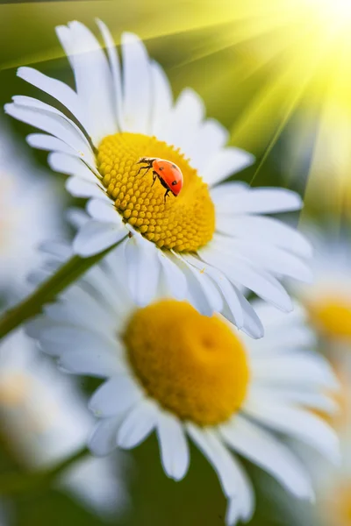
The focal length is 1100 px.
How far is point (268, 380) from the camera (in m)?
0.19
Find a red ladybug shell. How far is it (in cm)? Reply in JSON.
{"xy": [168, 174], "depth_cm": 15.2}
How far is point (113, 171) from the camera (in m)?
0.15
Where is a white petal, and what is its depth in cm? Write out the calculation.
Pixel: (92, 81)
Edges: (78, 22), (105, 136)
Apparent size = sqrt((105 - 78)**2 + (136 - 22)**2) = 117 px
Real size ~ 1.7 cm
Depth = focal length * real size / apparent size = 1100 * 1.7 / 117 = 16.0 cm
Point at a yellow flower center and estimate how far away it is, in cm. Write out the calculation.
Pixel: (188, 361)
Edges: (135, 311), (238, 408)
Apparent size = sqrt((238 - 135)**2 + (408 - 311)**2) = 141 px
Real size ~ 2.2 cm
Depth = focal length * real size / apparent size = 1100 * 2.2 / 141 = 17.2 cm
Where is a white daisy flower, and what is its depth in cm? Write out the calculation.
Pixel: (134, 194)
Edges: (58, 28), (282, 309)
Apparent size = sqrt((282 - 58)**2 + (309 - 28)**2) = 359 px
Real size ~ 5.2 cm
Depth = focal length * real size / apparent size = 1100 * 5.2 / 359 = 15.9 cm
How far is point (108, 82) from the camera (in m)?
0.17
